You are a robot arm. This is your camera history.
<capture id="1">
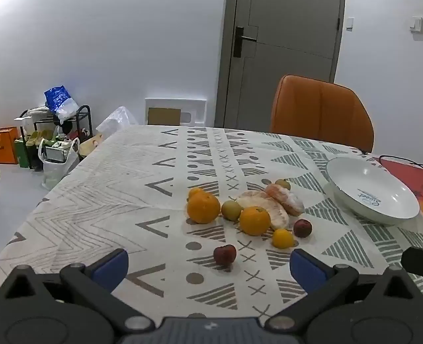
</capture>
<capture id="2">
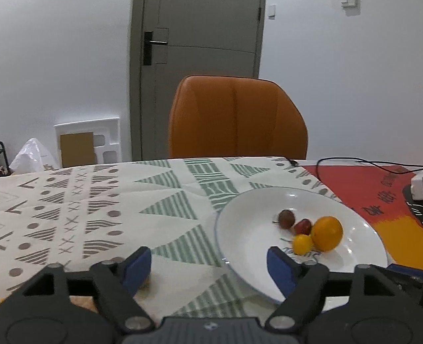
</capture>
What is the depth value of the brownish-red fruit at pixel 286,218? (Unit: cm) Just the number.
29.4

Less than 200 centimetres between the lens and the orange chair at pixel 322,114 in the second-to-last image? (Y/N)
Y.

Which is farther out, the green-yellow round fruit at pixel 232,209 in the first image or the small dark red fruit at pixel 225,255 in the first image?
green-yellow round fruit

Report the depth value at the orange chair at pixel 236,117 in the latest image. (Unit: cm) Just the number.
75.9

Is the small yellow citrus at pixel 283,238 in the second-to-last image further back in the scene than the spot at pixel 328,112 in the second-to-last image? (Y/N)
N.

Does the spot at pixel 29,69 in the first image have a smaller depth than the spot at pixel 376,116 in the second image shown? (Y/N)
N.

